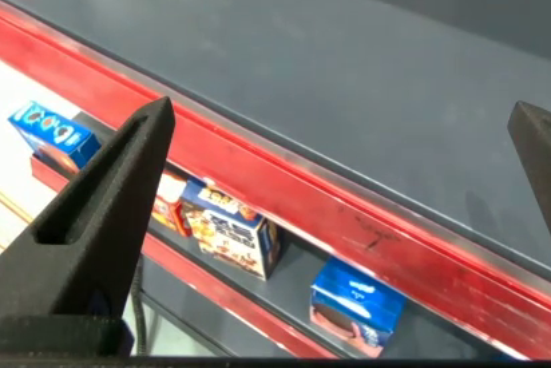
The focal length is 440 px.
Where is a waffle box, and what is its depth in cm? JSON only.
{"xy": [237, 236], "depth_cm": 56.2}
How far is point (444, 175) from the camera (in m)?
0.251
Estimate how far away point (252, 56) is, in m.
0.301
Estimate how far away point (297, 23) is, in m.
0.322
